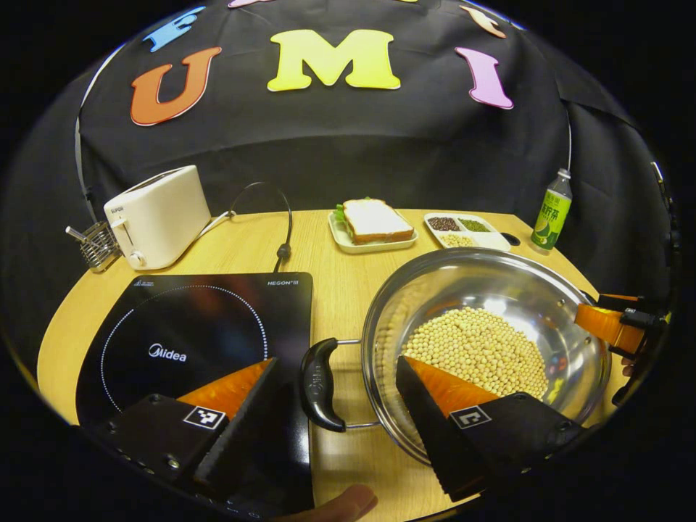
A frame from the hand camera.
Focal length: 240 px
What distance is the surface at [261, 317] from the camera at, in centimeters?
About 19.2 centimeters from the camera.
What distance is the pale plate seen at [372, 248] from the camera at, in centimeters?
About 35.0 centimeters from the camera.
What distance is the wide shiny steel pot seen at [505, 290] from the camera at, in centimeters?
About 22.4 centimeters from the camera.
What distance is the cream toaster seen at [157, 215] from the camera at, in centimeters?
About 26.8 centimeters from the camera.
What distance is the light wooden table seen at [346, 268] from the camera at, in centimeters?
About 32.2 centimeters from the camera.
What distance is the surface at [370, 413] from the camera at, in centimeters?
About 14.8 centimeters from the camera.
